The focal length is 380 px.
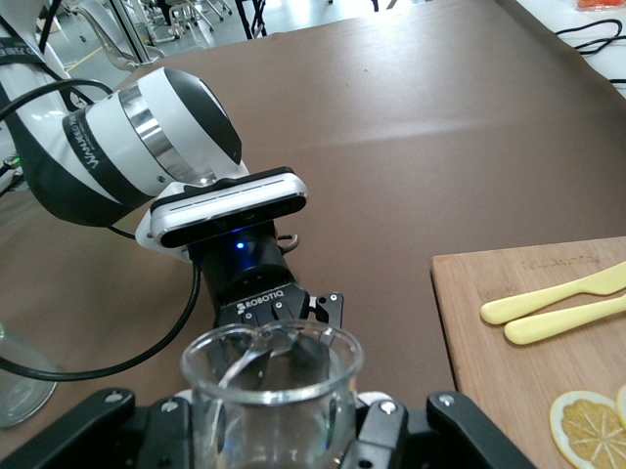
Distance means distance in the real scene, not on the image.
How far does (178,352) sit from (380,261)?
0.801 ft

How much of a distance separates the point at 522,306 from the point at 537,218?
15.2cm

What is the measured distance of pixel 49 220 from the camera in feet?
2.173

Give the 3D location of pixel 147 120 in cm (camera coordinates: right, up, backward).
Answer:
(-11.7, 8.0, -26.1)

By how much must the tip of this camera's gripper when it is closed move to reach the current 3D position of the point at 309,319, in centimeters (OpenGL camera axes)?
(0.6, -0.3, -12.5)

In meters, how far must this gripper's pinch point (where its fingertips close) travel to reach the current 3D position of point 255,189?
0.123

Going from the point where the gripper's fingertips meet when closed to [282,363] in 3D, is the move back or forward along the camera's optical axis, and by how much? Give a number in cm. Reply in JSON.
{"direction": "back", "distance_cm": 3.1}

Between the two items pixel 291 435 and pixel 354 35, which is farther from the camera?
pixel 354 35

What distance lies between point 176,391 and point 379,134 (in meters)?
0.493

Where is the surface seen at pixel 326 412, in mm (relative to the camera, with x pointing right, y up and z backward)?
(3, -48, -102)

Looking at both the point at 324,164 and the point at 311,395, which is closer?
the point at 311,395

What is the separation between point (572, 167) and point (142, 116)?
0.508 m

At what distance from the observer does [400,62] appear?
86.1 cm

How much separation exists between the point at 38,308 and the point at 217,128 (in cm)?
41.1

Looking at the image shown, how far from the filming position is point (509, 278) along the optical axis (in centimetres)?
36.4

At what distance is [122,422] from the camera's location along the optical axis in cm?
10.3

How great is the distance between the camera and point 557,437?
10.26 inches

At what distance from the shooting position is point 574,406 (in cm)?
27.2

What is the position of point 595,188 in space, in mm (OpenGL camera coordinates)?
(337, 58, -452)

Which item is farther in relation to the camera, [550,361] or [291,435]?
[550,361]

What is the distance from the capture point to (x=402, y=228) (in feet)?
1.545

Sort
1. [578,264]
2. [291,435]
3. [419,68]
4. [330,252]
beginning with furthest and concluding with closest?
[419,68], [330,252], [578,264], [291,435]

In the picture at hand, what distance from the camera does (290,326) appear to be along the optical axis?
0.139 metres

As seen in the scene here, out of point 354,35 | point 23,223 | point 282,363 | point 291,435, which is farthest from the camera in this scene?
point 354,35

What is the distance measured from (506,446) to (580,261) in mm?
342

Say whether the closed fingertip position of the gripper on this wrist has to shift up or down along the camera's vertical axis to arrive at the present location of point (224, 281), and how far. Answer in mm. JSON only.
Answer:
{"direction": "up", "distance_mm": 30}

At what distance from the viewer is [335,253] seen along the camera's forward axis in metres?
0.462
